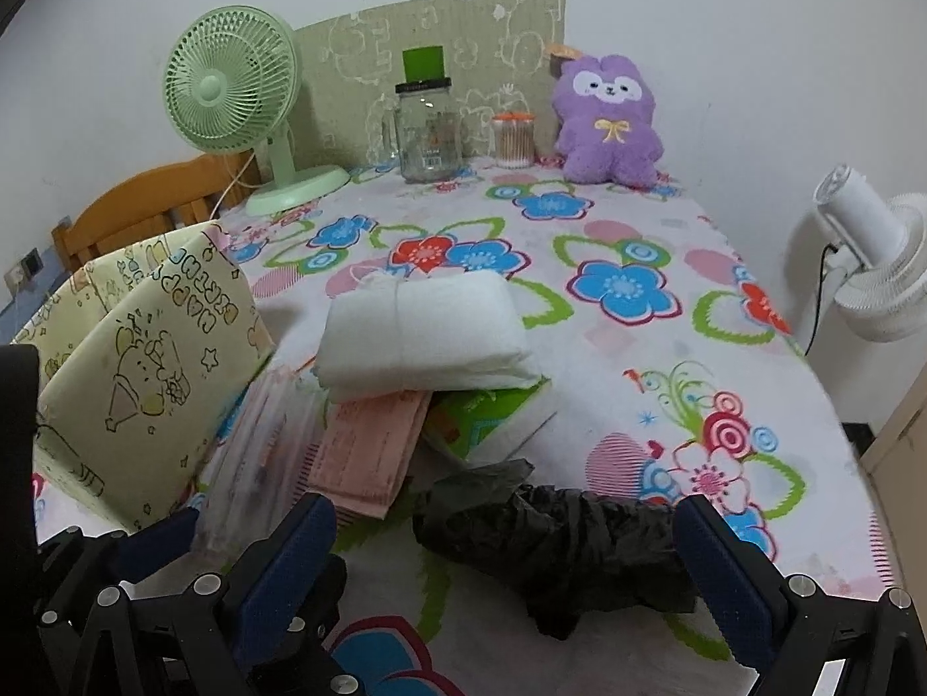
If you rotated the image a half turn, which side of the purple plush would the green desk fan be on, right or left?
right
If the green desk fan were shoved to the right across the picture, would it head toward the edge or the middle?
the middle
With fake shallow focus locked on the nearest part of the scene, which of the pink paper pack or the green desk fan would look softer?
the green desk fan
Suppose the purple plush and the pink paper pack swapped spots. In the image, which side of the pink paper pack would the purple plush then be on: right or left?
left
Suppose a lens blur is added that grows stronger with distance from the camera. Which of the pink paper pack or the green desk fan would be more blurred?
the green desk fan
